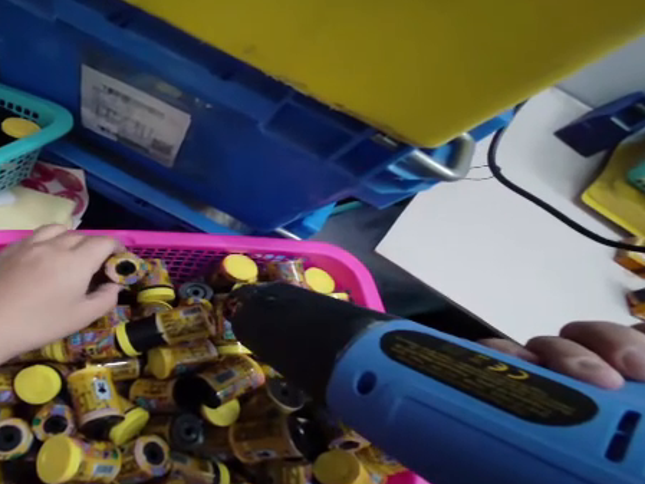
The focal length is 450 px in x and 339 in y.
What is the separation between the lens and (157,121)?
345 mm

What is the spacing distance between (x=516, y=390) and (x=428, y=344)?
0.104 feet

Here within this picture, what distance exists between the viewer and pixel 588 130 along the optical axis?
33.17 inches

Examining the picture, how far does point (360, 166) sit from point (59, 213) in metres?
0.294

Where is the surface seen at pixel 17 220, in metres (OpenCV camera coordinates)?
(-0.284, -0.025, 0.365)

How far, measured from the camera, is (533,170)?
807mm

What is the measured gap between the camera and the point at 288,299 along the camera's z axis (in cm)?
24.8

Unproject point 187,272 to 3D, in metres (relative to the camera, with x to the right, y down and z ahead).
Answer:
(-0.119, 0.038, 0.401)

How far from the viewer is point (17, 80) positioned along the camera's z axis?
1.147ft

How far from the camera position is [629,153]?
2.790 ft

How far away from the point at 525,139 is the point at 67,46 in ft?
2.380

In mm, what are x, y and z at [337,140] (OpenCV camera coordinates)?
(7, -82, 291)

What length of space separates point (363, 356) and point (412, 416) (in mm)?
30

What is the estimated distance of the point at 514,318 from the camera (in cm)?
166.9

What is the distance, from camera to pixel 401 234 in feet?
5.125

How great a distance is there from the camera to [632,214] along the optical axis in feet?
2.671
